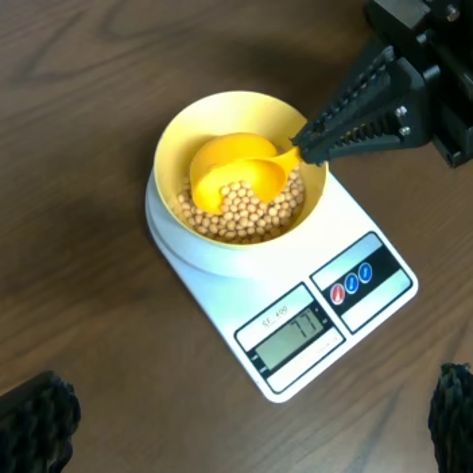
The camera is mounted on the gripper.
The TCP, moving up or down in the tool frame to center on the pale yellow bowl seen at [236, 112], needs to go 1.5 cm up.
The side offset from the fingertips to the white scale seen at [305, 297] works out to 3.6 cm to the right.
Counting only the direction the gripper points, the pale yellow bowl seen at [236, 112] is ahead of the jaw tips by 27.0 cm.
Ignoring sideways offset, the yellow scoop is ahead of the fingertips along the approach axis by 20.0 cm.
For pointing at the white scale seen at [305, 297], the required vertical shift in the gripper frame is down.
